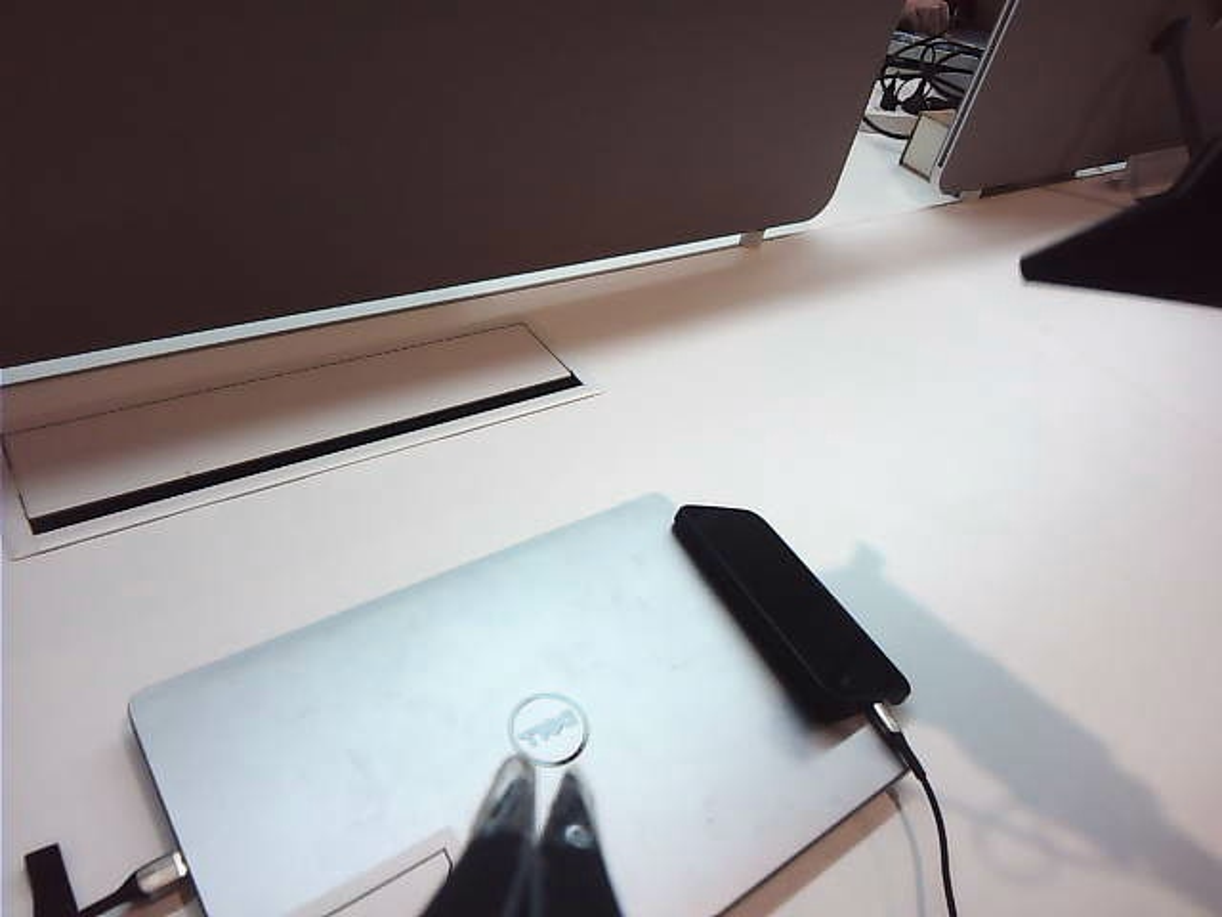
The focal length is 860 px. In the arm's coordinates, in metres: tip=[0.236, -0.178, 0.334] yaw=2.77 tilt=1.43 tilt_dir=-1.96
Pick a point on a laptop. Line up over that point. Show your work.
Laptop: at (325, 759)
Going straight down, the gripper lands: below the image
Error right in the image: about -0.092 m
Error up in the image: about 0.180 m
Image right, in the arm's axes = (cos(yaw), sin(yaw)) = (cos(2.77), sin(2.77)) = (-0.932, 0.363)
Image up, in the arm's axes = (-sin(yaw), cos(yaw)) = (-0.363, -0.932)
Move = error right * image right + error up * image up = -0.092 * (-0.932, 0.363) + 0.180 * (-0.363, -0.932) = (0.020, -0.201) m
Target = tip + move = (0.236, -0.178) + (0.020, -0.201) = (0.256, -0.379) m
Length of the move = sqrt(0.020^2 + (-0.201)^2) = 0.202 m
Already lined up (within 0.02 m)? 0.202 >= 0.02, so no
